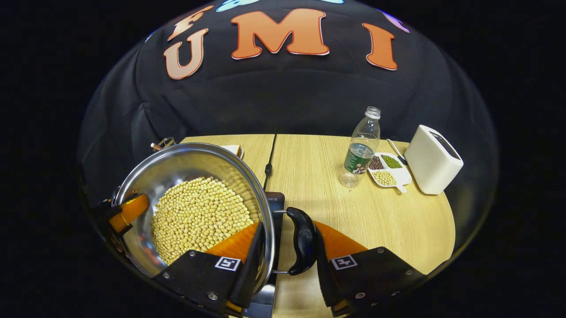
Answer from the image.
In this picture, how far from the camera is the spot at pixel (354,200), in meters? 0.285 m
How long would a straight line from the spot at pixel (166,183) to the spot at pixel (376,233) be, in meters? 0.420 m
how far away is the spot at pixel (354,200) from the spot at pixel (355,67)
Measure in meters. 0.481 m
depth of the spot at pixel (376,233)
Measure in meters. 0.210 m
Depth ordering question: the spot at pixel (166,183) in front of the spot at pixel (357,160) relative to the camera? yes
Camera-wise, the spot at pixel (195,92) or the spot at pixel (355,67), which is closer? the spot at pixel (355,67)
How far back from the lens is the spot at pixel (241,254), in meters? 0.077 m
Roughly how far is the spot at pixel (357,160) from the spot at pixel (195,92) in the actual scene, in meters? 0.631 m
